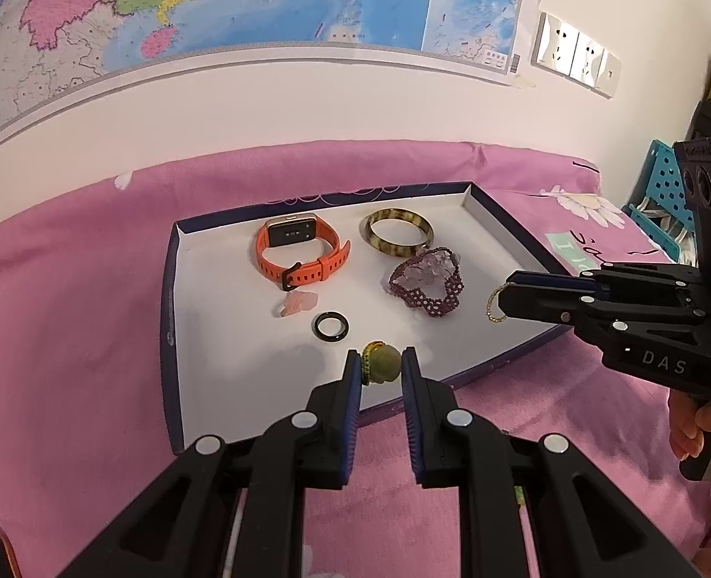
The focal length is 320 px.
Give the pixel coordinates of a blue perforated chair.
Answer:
(661, 192)

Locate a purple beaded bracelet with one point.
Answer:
[429,283]

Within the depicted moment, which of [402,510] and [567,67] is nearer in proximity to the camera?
[402,510]

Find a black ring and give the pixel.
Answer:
(330,326)

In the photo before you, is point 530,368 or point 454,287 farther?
point 454,287

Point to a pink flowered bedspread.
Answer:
(67, 306)

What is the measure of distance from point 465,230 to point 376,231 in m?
0.092

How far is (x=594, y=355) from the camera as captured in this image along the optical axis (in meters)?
0.203

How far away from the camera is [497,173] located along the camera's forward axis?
0.403 m

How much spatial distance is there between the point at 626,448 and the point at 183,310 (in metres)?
0.338

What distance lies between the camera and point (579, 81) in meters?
0.338

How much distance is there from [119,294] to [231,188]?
0.524 feet

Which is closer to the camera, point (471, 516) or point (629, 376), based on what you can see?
point (471, 516)

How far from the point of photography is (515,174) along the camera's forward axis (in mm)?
416

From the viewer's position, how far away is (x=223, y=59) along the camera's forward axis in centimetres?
22.7

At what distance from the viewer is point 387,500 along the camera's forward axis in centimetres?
13.6

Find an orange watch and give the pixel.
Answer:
(300,254)

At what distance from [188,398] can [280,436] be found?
4.78 inches

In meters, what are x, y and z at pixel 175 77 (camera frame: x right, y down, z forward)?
(-0.181, -0.201, 0.220)

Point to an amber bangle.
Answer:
(399, 234)

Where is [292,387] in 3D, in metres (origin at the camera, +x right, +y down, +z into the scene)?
(-0.037, 0.057, 0.177)

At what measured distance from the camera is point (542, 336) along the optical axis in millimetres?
180

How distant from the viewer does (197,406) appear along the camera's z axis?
0.160 metres
